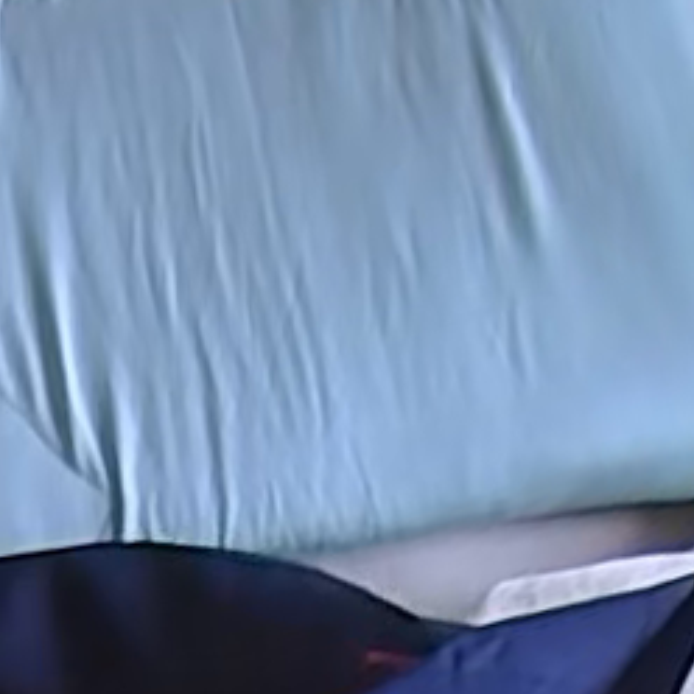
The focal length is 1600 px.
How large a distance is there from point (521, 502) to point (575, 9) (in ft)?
1.046

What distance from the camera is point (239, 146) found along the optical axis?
0.912 m

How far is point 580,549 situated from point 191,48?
365 mm

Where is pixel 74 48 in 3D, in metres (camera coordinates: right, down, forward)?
(-0.164, -0.178, 0.945)

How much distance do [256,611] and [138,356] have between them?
19.4 cm

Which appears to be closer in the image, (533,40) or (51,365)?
(51,365)

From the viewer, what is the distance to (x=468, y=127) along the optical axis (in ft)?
3.070

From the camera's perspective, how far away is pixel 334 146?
915 millimetres

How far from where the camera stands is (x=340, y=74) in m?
0.954

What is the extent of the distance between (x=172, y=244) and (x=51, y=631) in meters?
0.252

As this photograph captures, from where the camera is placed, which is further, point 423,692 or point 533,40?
point 533,40

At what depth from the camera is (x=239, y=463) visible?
0.792 m

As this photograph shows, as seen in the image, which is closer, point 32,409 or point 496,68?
point 32,409

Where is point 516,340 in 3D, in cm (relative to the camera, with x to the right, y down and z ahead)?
(9.0, -0.4, 85.5)

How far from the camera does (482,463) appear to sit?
826 mm

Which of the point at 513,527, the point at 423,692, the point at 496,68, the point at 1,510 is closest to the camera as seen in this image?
the point at 423,692

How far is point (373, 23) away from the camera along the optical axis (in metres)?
0.960

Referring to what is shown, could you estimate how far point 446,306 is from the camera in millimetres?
860

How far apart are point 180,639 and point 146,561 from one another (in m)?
0.043

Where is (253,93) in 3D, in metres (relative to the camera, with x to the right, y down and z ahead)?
(-0.055, -0.148, 0.925)

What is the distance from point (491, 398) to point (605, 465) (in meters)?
0.068

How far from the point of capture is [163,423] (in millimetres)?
832

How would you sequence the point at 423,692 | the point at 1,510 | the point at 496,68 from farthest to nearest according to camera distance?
the point at 496,68 → the point at 1,510 → the point at 423,692
